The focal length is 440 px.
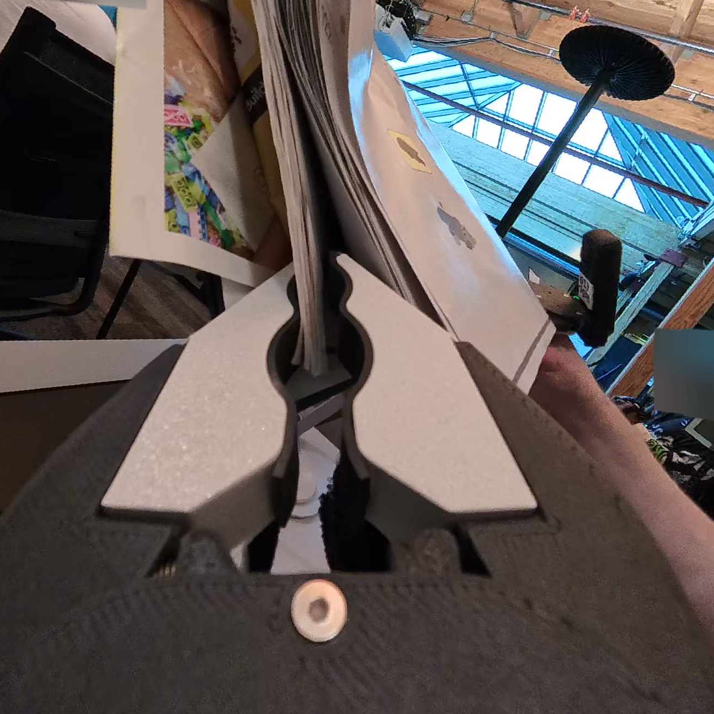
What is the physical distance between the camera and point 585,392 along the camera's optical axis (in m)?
0.503

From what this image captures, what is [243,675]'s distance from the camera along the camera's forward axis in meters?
0.048

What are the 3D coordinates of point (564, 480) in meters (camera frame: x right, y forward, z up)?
(0.031, 0.073, -0.018)

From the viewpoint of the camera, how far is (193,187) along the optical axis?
10.7 cm

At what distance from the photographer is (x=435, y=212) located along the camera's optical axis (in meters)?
0.206

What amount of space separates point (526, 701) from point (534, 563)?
0.017m

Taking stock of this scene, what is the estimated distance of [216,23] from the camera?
12.3 centimetres

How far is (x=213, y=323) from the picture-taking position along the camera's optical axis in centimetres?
9.8

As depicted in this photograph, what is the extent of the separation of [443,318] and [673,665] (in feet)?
0.375

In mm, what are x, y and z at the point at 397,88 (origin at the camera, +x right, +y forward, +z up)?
(23, 241, 158)

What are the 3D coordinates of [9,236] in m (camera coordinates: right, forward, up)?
(-0.745, 0.861, 0.262)

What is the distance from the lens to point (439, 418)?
81mm

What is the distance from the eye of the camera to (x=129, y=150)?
93 mm

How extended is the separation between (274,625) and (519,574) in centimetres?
3.1

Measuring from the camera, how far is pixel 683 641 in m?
0.058
